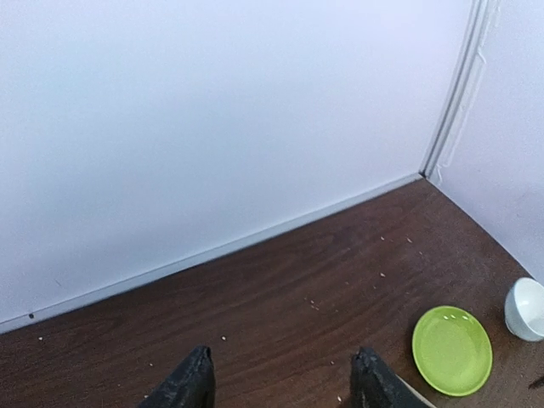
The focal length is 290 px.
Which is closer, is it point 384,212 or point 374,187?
point 384,212

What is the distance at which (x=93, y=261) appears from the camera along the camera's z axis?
1.224 ft

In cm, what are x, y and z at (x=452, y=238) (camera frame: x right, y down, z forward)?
(37.0, 5.6, 53.7)

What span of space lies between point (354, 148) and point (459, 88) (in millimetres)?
341

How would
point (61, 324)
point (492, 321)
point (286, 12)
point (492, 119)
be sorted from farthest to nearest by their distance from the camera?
point (492, 119) > point (492, 321) > point (61, 324) > point (286, 12)

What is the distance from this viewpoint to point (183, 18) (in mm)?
247

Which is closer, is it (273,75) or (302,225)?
(273,75)

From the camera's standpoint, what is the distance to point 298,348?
0.366 m

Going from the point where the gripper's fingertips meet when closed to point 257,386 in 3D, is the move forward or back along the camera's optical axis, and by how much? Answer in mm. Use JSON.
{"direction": "forward", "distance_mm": 230}

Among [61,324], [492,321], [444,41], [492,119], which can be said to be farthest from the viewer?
[492,119]

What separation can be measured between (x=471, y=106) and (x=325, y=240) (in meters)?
0.498

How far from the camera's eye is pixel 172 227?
42.1cm

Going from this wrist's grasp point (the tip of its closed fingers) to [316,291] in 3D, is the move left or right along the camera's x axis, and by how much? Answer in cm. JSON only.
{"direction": "right", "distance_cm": 5.7}

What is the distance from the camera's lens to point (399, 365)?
0.348 metres

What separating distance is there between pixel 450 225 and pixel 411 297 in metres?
0.239

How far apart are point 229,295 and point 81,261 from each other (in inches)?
9.44

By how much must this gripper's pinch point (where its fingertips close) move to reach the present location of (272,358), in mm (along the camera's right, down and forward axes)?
(-11, 144, 260)

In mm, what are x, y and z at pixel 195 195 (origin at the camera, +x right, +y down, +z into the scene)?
(-124, -25, 406)

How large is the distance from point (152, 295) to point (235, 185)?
217mm

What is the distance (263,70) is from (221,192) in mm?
189

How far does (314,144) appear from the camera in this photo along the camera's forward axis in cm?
46.7

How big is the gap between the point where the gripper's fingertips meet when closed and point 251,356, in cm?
29.9

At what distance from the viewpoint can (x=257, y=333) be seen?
1.242 ft

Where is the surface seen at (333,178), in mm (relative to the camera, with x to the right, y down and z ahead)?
(104, -66, 547)

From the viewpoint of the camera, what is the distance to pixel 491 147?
0.549m

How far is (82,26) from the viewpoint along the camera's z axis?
0.197 m
